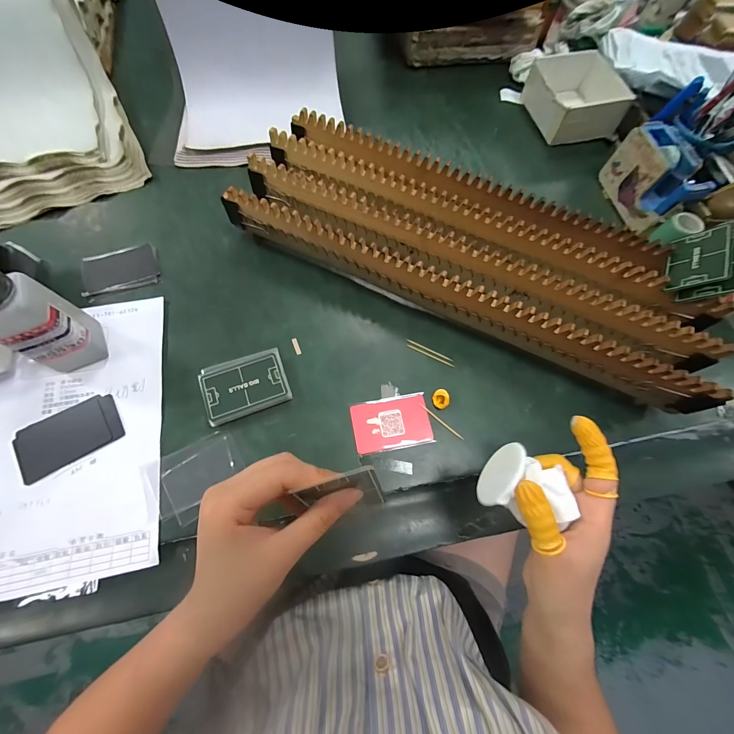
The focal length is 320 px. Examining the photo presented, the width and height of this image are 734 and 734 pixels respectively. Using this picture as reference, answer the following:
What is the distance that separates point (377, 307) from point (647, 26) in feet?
2.790

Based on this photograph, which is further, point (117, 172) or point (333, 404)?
point (117, 172)

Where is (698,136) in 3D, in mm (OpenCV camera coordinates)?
(482, -334, 466)

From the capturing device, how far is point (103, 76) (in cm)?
51.2

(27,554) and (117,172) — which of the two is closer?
(27,554)

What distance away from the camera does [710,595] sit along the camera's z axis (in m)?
0.957

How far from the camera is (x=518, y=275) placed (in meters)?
0.366

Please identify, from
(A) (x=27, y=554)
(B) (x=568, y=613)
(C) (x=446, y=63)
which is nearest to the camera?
(B) (x=568, y=613)

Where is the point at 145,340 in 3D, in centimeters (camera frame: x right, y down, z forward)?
(-26.2, -3.1, 37.9)

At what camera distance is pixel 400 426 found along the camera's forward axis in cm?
36.0

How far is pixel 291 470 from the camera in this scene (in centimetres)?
19.5

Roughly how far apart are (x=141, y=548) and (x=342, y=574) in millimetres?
278

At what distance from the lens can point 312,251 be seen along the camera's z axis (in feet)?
1.311

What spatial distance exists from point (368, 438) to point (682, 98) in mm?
654

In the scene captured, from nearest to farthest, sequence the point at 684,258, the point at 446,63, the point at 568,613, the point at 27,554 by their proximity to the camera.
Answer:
the point at 568,613, the point at 27,554, the point at 684,258, the point at 446,63

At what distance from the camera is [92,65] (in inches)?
19.82

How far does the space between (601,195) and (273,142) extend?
1.647 ft

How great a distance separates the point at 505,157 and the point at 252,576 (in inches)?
25.48

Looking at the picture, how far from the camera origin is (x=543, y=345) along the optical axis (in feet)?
1.181

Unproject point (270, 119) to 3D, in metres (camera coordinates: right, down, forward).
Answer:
(-0.168, -0.432, 0.560)

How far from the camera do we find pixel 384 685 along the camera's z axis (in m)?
0.258

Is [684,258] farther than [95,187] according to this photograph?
No

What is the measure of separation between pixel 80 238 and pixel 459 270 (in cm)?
49.8
